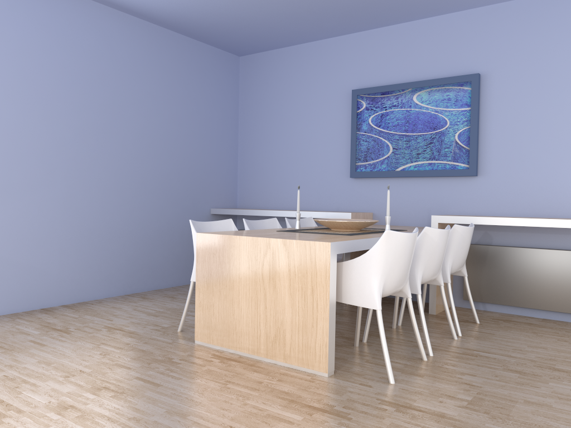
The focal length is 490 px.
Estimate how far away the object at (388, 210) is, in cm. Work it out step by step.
Edges: (388, 186), (388, 230)
Real size: about 30.9 cm
Size in pixels = 230 - 186 = 44 px
Depth = focal length * real size / size in pixels = 490 * 30.9 / 44 = 344.1 cm
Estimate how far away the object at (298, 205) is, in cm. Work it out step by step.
Edges: (298, 186), (297, 229)
Real size: about 33.7 cm
Size in pixels = sqrt((298 - 297)^2 + (229 - 186)^2) = 43 px
Depth = focal length * real size / size in pixels = 490 * 33.7 / 43 = 384.0 cm
